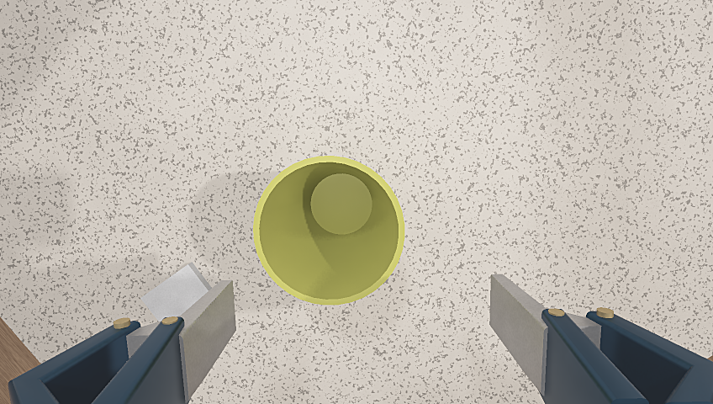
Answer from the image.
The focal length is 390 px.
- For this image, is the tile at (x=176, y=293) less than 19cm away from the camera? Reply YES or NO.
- NO
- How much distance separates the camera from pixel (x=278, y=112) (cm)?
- Pixel (x=278, y=112) sits about 28.8cm away.
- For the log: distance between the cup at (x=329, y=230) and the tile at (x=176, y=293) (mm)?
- Somewhere around 126mm.
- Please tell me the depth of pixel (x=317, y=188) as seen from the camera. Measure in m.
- Roughly 0.290m from the viewpoint.
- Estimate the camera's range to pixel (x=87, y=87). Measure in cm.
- Maybe 28.8cm.
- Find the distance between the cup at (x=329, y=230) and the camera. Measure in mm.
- It's roughly 294mm from the lens.
